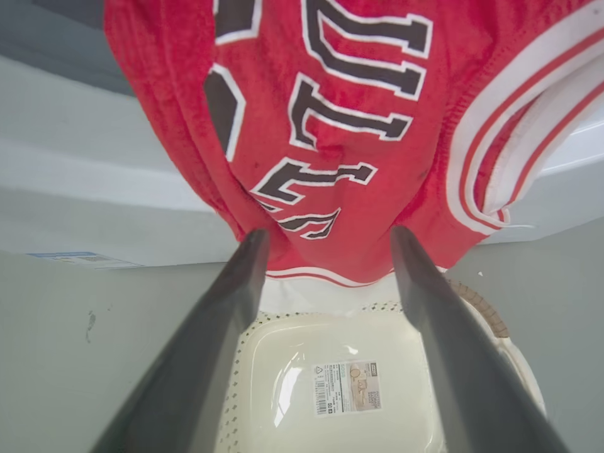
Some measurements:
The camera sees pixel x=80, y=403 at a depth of 41 centimeters.
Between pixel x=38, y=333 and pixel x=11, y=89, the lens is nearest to pixel x=11, y=89.
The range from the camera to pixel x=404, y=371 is 39 centimeters.
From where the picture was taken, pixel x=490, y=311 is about 27 centimeters away.
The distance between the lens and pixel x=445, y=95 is 12 centimeters.
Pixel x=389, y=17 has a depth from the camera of 11 centimeters.
